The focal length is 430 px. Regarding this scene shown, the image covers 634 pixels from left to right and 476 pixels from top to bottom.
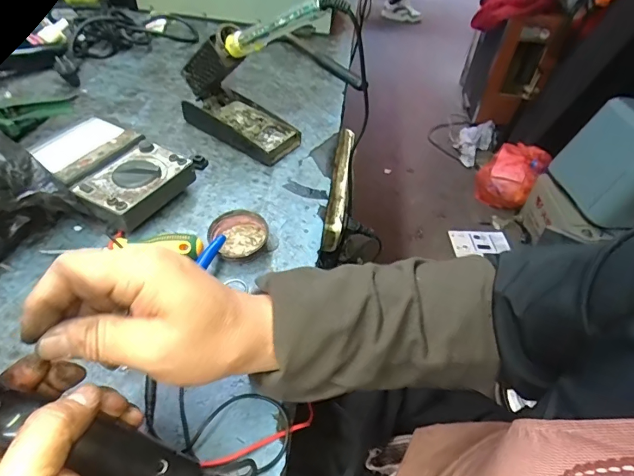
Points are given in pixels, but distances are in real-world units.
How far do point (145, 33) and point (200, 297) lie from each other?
71.0 cm

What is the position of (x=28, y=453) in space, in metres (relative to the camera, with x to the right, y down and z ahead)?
(-0.131, 0.098, 0.194)

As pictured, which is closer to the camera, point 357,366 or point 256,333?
point 256,333

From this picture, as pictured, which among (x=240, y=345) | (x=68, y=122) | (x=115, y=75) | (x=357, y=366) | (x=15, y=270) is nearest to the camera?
(x=240, y=345)

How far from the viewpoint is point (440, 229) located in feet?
5.40

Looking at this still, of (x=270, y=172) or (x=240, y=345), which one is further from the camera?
(x=270, y=172)

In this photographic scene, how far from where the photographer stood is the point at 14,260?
0.43 meters

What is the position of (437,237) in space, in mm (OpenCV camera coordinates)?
(459, -1, 1626)

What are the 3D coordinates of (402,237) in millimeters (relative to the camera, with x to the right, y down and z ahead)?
(345, -3, 1712)

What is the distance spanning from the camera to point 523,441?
27.3cm

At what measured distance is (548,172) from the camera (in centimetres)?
155.8

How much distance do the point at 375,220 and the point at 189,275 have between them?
1495 mm

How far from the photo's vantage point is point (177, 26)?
82.3cm

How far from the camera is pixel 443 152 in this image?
78.79 inches

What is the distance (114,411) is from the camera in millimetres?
253

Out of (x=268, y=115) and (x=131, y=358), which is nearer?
(x=131, y=358)

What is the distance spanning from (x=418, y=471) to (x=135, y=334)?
12.09 inches

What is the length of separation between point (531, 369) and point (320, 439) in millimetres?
238

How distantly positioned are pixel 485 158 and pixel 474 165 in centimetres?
7.0

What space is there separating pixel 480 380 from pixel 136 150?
1.418ft

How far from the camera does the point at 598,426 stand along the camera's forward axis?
0.22 metres

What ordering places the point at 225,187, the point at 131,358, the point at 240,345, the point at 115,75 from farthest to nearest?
1. the point at 115,75
2. the point at 225,187
3. the point at 240,345
4. the point at 131,358

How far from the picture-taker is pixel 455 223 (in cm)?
166.7
